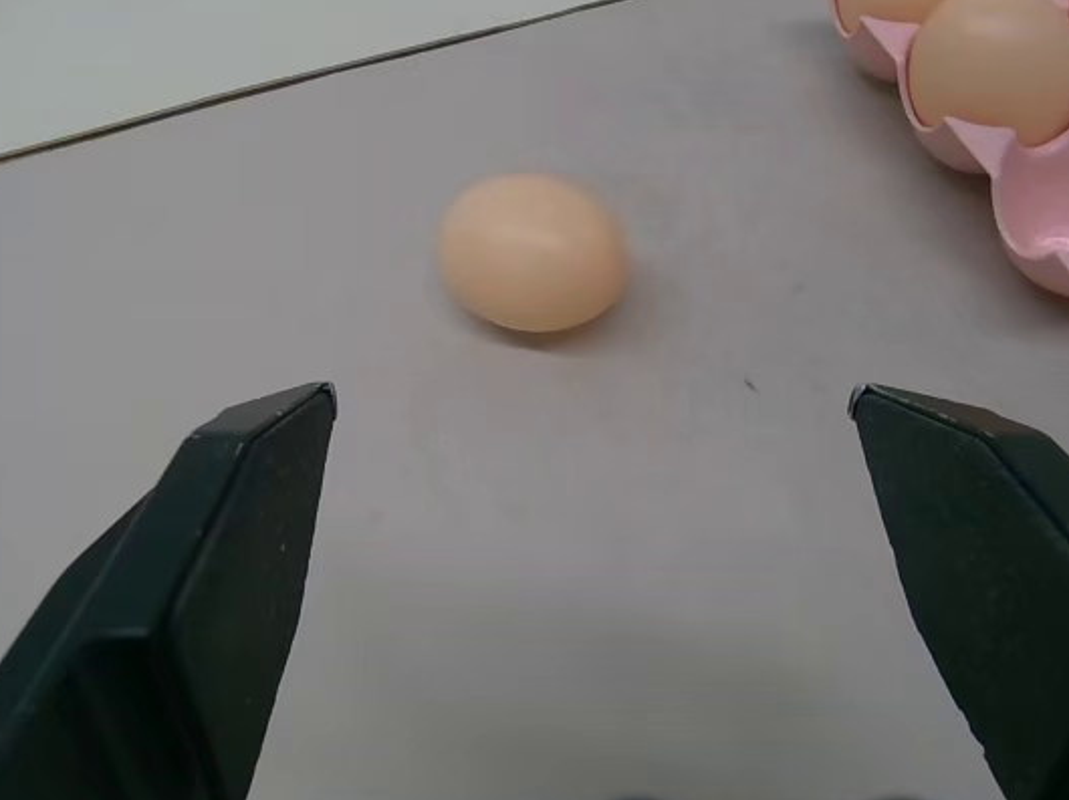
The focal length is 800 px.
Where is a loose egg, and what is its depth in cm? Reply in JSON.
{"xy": [535, 252], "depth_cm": 18.0}
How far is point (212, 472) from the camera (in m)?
0.071
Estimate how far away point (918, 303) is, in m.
0.196
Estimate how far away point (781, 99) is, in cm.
24.4
